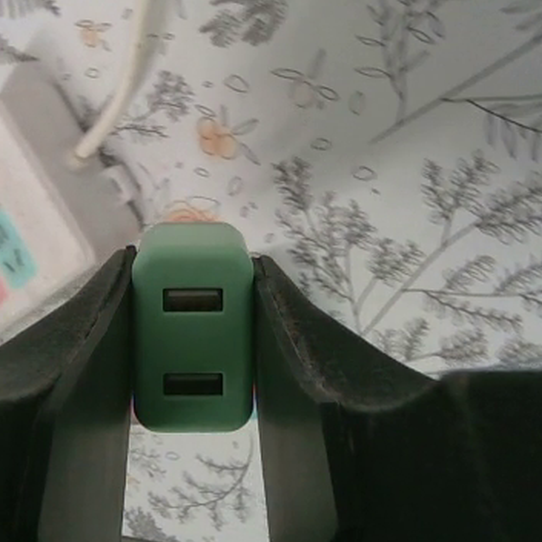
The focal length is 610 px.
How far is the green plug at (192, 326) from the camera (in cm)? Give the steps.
Actual span ≈ 4.3 cm
Edge pixels: (192, 224), (192, 430)
Apparent span = 430 - 224 = 206 px
Depth = focal length × actual span / apparent span = 610 × 4.3 / 206 = 12.7 cm
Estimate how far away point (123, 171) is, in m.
0.245
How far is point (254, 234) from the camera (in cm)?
21.2
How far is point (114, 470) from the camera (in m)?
0.092
